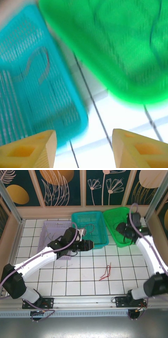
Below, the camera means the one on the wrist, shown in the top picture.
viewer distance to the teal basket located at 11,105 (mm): 409
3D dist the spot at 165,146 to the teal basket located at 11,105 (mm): 430
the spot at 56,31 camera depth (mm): 296
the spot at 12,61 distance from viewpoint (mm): 466
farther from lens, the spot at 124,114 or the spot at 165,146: spot at 124,114
